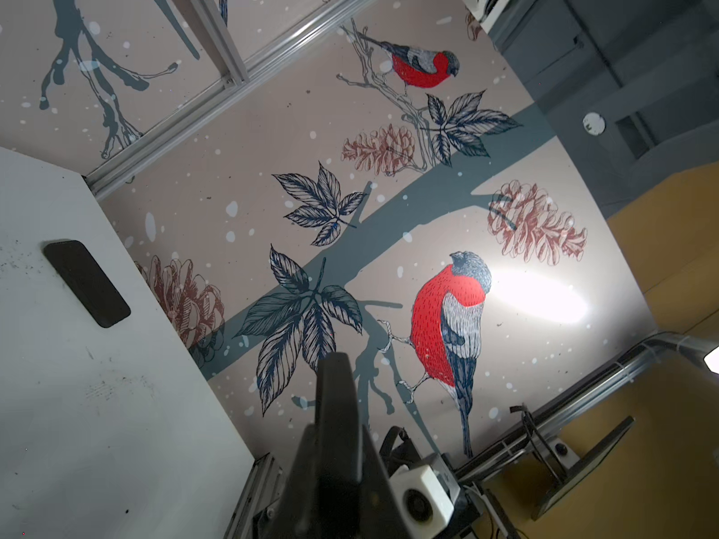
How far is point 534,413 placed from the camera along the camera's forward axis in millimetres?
767

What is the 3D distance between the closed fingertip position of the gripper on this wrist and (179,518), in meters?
0.49

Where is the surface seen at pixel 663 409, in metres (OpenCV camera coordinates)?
(0.774, 0.334, 0.857)

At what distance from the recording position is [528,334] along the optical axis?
74.9 cm

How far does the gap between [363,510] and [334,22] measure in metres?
0.87

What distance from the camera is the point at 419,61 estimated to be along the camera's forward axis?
2.323 feet

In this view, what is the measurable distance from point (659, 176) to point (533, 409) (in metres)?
1.71

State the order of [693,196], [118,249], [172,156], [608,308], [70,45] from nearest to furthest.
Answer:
[70,45]
[118,249]
[172,156]
[608,308]
[693,196]

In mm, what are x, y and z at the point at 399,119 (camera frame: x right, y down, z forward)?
(89, -325, 705)

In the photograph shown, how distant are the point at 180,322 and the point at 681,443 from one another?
129.5 cm

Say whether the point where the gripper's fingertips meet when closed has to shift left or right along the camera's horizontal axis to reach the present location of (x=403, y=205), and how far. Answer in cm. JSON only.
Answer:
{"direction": "right", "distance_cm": 10.8}

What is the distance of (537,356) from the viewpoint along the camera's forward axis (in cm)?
75.8

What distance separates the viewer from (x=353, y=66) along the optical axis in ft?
2.31

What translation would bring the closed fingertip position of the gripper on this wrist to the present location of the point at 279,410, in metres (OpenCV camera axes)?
(-0.185, 0.266, 0.623)

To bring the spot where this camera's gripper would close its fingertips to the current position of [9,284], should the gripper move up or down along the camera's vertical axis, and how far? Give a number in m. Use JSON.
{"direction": "up", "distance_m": 0.030}

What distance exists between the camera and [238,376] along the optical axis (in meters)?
0.71

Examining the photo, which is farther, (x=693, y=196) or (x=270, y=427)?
(x=693, y=196)

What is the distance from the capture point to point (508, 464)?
730mm

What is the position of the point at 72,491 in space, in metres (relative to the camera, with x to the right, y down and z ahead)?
(-0.316, 0.228, 0.312)

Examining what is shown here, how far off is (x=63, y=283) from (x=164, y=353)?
0.20 metres

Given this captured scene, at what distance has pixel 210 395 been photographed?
62.9cm

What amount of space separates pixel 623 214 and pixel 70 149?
2.14m

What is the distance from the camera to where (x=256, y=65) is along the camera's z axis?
674 mm

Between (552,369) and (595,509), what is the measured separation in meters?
0.39

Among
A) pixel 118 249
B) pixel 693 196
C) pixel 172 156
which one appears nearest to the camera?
pixel 118 249

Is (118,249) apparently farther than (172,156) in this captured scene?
No

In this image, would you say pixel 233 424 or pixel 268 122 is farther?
pixel 268 122
